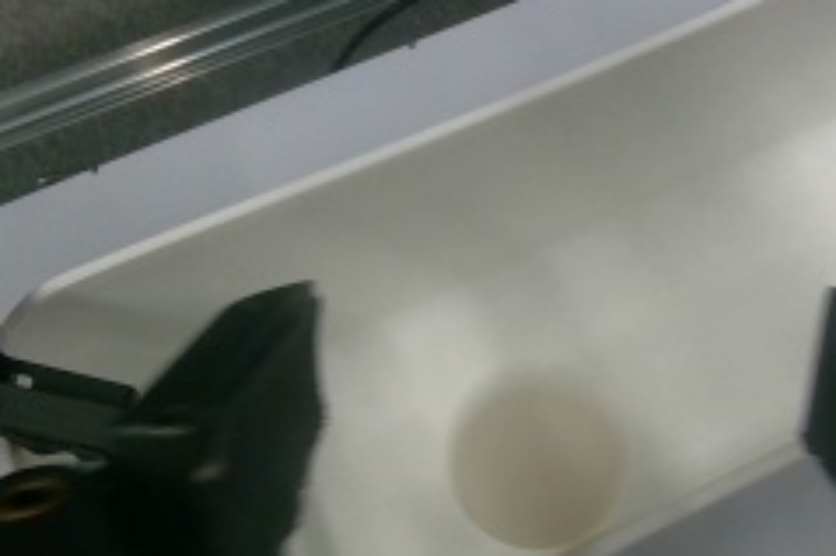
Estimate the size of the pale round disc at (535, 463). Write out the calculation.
Actual size ≈ 5.3 cm
Edge pixels: (452, 463), (624, 463)
Size in the image = 624 − 452 = 172 px
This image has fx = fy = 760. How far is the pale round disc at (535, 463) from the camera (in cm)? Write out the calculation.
Depth = focal length × actual size / size in the image = 760 × 5.3 / 172 = 23.4 cm
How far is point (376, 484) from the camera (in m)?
0.235
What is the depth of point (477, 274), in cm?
24.6
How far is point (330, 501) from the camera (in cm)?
23.3
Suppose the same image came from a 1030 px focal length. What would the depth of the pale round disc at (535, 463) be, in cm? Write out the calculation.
Depth = focal length × actual size / size in the image = 1030 × 5.3 / 172 = 31.7 cm
